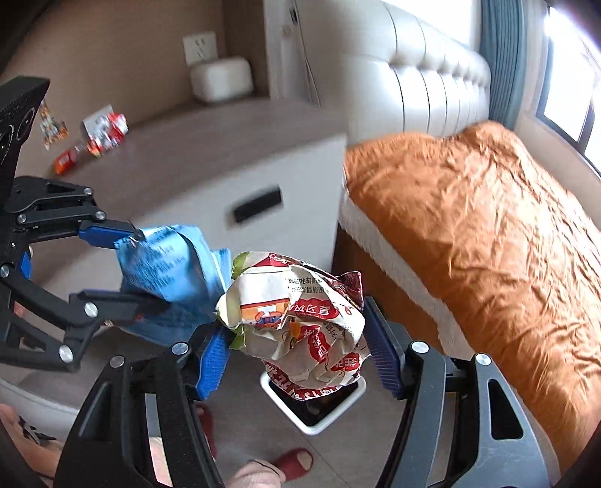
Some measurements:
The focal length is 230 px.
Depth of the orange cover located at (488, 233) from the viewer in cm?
49.8 centimeters.
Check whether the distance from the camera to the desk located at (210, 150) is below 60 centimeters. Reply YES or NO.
YES.
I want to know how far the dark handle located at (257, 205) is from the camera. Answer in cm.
31.7 centimeters.
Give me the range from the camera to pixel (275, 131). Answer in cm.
26.5 centimeters.
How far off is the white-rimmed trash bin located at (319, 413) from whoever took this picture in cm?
46.9 centimeters.
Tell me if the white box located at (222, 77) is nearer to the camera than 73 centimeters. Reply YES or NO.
YES.
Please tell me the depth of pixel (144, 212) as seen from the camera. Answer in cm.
19.6 centimeters.
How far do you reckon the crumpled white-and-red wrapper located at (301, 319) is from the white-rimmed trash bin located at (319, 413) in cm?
54.8 centimeters.
